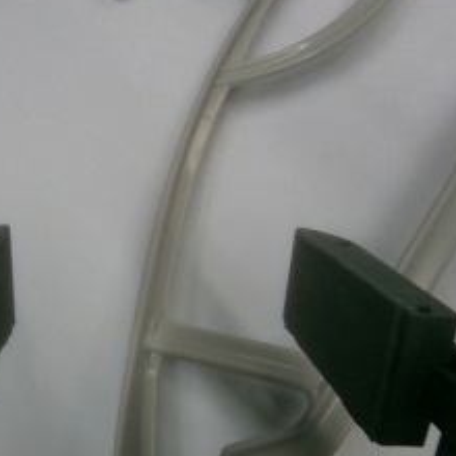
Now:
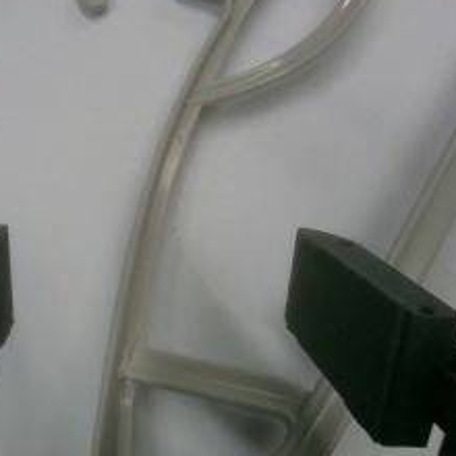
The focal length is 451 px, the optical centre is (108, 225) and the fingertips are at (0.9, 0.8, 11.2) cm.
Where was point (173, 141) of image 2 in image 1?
[200, 122]
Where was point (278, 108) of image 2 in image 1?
[306, 91]
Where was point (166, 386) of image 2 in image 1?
[189, 358]
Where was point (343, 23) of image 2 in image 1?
[374, 4]
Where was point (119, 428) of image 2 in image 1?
[144, 398]
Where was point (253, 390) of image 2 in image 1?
[275, 363]
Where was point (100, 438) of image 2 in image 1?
[125, 405]
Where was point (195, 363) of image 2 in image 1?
[218, 337]
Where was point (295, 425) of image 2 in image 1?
[316, 398]
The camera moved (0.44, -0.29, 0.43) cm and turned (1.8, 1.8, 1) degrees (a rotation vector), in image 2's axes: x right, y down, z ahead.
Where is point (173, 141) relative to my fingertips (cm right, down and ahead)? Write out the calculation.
Match in image 1: (200, 122)
Lens distortion: small
Without the rotation = (200, 122) rotated by (-1.8, -1.8, -1) degrees = (183, 136)
Parallax in x = 183 - 173 = 10 px
Pixels from centre = 183 - 108 = 75 px
Depth = (focal length * move right - pixels from centre * move ahead) / parallax = (451 * 0.44 - 75 * 0.43) / 10 = (198.44 - 32.25) / 10 = 166.19 / 10 = 16.6 cm
Right of the camera = (x - centre x) * depth / focal length = (173 - 108) * 16.6 / 451 = 2.4 cm
Down from the camera = (y - centre y) * depth / focal length = (141 - 225) * 16.6 / 451 = -3.1 cm
From the fingertips = (right, down, depth) - fingertips = (2.4, -3.1, 16.6) - (0.9, 0.8, 11.2) = (1.5, -3.9, 5.4) cm
Between the fingers? no
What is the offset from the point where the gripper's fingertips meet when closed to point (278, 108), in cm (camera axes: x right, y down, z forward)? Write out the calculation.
Match in image 1: (306, 91)
Lens distortion: small
Without the rotation = (306, 91) rotated by (-1.8, -1.8, -1) degrees = (285, 105)
Parallax in x = 285 - 278 = 7 px, too small to triangulate
Depth by eye ≈ 17.2 cm
Right of the camera = (x - centre x) * depth / focal length = (278 - 108) * 17.2 / 451 = 6.5 cm
Down from the camera = (y - centre y) * depth / focal length = (108 - 225) * 17.2 / 451 = -4.5 cm
From the fingertips = (right, down, depth) - fingertips = (6.5, -4.5, 17.2) - (0.9, 0.8, 11.2) = (5.6, -5.3, 6.0) cm
Between the fingers? no
